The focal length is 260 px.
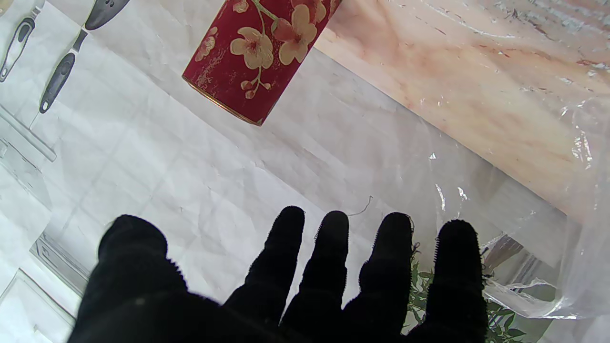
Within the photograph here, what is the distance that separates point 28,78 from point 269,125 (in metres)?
0.518

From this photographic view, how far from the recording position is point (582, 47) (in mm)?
167

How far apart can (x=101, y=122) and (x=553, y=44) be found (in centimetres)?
67.6

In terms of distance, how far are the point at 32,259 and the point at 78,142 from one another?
26.7 centimetres

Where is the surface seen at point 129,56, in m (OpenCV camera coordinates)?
(-0.347, -0.241, 0.512)

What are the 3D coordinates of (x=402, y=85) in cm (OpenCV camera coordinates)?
(15.3, -14.5, 40.4)

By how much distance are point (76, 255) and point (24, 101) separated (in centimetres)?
33.8

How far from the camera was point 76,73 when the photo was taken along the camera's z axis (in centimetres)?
51.9

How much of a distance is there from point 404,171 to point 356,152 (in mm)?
97

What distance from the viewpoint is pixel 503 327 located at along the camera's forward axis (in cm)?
46.7

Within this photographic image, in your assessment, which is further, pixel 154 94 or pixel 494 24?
pixel 154 94

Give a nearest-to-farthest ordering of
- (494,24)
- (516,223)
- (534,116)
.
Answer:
(494,24) → (534,116) → (516,223)

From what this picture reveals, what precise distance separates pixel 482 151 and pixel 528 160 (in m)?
0.084

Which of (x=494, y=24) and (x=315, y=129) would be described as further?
(x=315, y=129)

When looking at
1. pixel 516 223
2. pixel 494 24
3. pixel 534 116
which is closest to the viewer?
pixel 494 24

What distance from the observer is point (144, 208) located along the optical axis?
514 millimetres

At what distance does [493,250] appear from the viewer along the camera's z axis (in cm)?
47.7

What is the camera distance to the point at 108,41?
0.512 meters

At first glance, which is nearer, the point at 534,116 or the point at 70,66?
the point at 534,116

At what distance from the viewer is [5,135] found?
53.6 cm

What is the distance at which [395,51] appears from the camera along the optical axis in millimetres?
323

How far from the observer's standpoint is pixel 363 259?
492 millimetres

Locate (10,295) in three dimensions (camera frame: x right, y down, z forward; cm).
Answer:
(-62.5, 24.7, 53.8)
